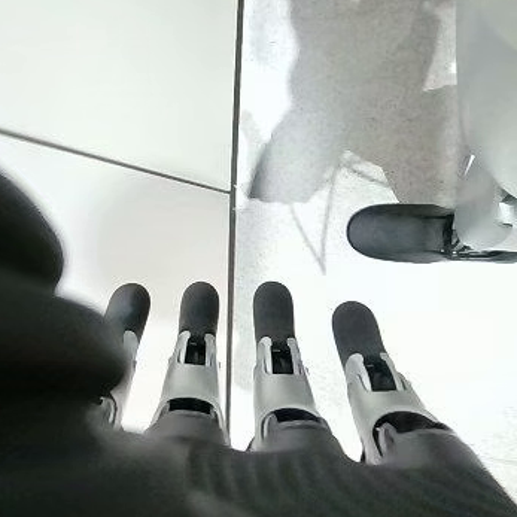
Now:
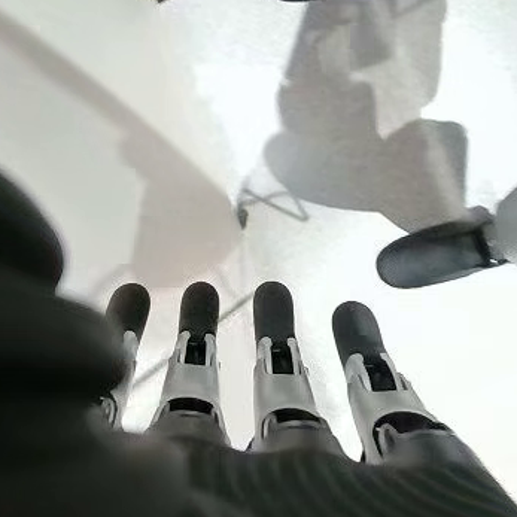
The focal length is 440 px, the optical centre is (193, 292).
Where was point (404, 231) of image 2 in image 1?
[392, 203]
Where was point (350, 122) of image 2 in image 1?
[389, 74]
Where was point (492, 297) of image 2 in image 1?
[443, 296]
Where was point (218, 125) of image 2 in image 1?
[263, 29]
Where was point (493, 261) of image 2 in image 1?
[455, 256]
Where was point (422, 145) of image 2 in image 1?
[446, 123]
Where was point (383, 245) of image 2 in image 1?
[367, 209]
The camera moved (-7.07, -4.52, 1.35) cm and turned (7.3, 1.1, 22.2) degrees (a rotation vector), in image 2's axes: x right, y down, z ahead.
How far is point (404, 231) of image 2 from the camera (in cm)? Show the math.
Same point in image 1: (392, 203)
Lens distortion: small
Without the rotation = (392, 203) rotated by (-7.3, -1.1, -22.2) degrees = (341, 195)
Shift in x = 341 - 404 = -63 px
Pixels from centre = 341 - 193 = 148 px
Depth = (focal length * move right - pixels from centre * move ahead) / shift = (440 * (-7.07) - 148 * 1.35) / (-63) = (-3110.8 - 199.8) / (-63) = -3310.6 / (-63) = 52.5 cm
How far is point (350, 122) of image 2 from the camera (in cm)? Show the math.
Same point in image 1: (389, 74)
Lens distortion: small
Without the rotation = (389, 74) rotated by (-7.3, -1.1, -22.2) degrees = (288, 89)
Shift in x = 288 - 350 = -62 px
Pixels from centre = 288 - 193 = 95 px
Depth = (focal length * move right - pixels from centre * move ahead) / shift = (440 * (-7.07) - 95 * 1.35) / (-62) = (-3110.8 - 128.25) / (-62) = -3239.05 / (-62) = 52.2 cm
